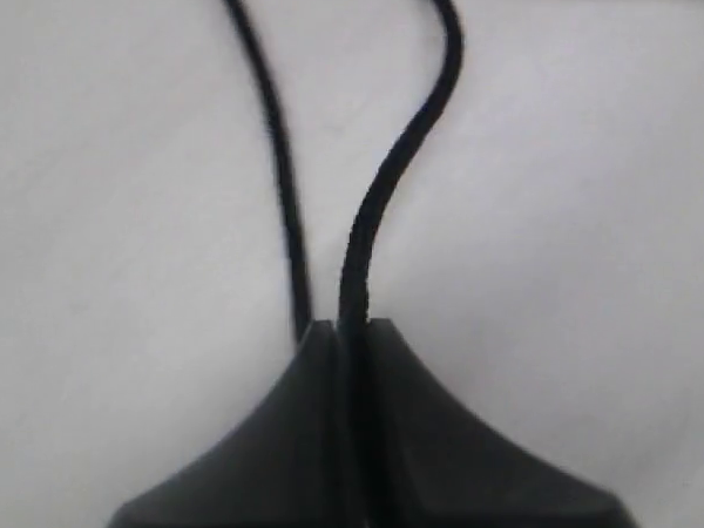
The camera sees the spot at column 390, row 70 at a depth of 8in.
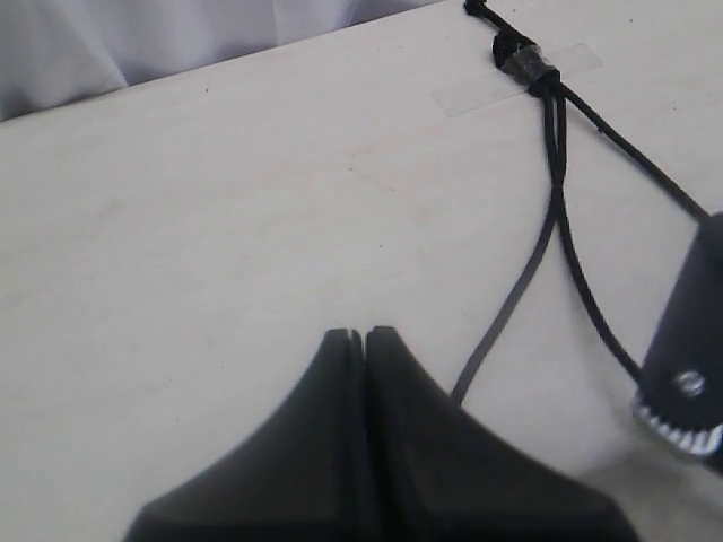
The camera sees the spot at column 219, row 278 at a depth of 15in.
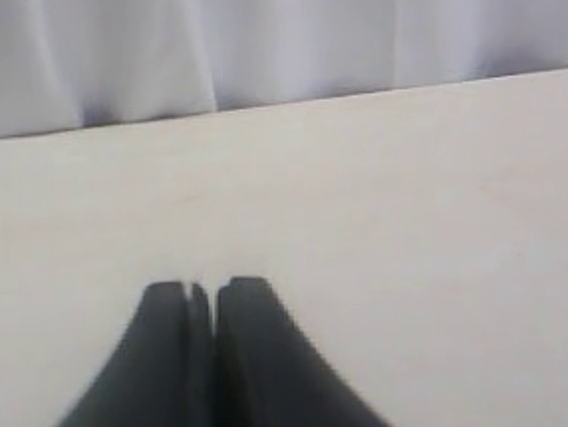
The camera sees the spot at column 300, row 30 at a depth of 27in.
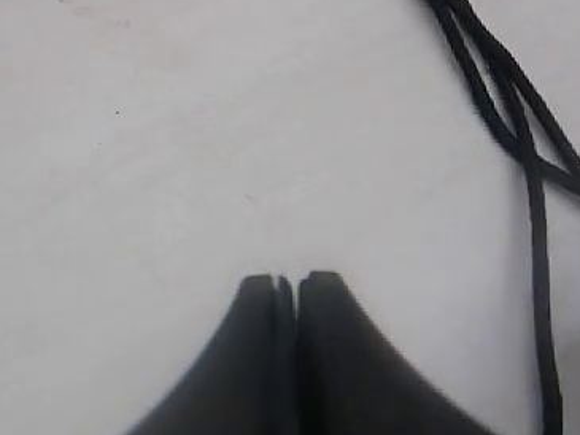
The camera sees the spot at column 166, row 224 at a depth of 13in.
